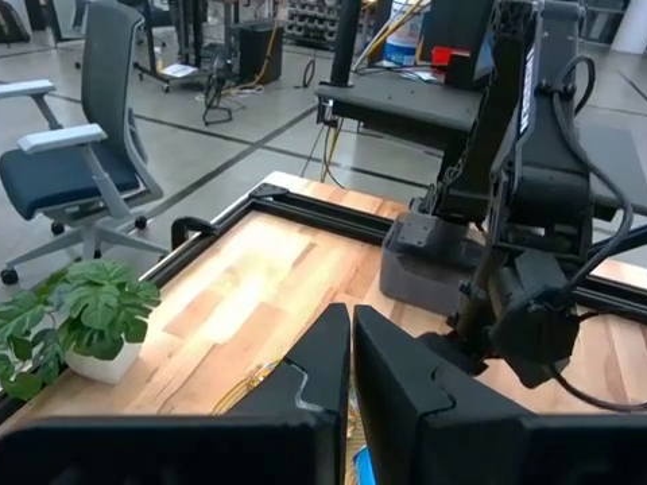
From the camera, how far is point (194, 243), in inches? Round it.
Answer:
It's about 28 inches away.
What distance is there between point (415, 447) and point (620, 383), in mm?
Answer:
636 millimetres
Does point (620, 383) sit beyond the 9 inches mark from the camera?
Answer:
Yes.
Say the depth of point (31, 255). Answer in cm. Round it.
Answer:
I'd estimate 174 centimetres.
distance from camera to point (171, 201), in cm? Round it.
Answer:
Roughly 228 centimetres.
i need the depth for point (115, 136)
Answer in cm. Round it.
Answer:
Depth: 155 centimetres.
